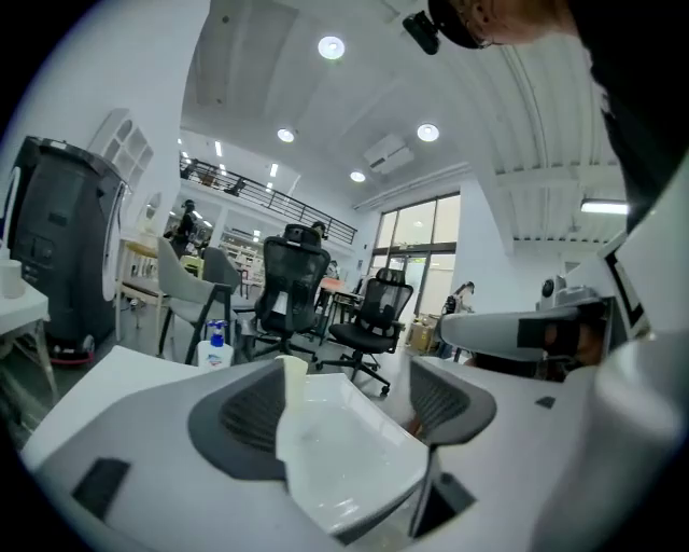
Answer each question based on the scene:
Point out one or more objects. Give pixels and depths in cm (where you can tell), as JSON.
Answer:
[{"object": "basin", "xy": [355, 453]}, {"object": "cup", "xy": [292, 375]}, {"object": "bottle", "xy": [214, 347], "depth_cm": 27.0}]

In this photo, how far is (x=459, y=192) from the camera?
148.73 inches

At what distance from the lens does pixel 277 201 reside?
5.30 metres

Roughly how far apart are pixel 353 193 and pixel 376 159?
2.26 metres

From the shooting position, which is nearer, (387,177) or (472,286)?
(472,286)

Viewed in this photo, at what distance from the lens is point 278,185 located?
630.9cm

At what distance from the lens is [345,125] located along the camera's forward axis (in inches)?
147.66

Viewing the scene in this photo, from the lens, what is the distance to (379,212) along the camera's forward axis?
20.292ft

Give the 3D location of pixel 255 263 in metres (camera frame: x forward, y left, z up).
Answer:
(5.412, 3.305, 0.508)

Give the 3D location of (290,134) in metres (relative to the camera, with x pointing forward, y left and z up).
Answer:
(3.668, 1.654, 4.155)

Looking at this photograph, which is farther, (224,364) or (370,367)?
(370,367)

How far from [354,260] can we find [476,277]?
4430mm

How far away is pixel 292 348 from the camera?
1.43 meters

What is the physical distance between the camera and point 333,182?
603.3 cm

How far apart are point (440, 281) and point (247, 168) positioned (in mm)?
7941

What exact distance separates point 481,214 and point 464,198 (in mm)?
675

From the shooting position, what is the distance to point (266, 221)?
4896 millimetres

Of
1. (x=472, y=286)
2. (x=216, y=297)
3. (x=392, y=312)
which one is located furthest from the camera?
(x=472, y=286)
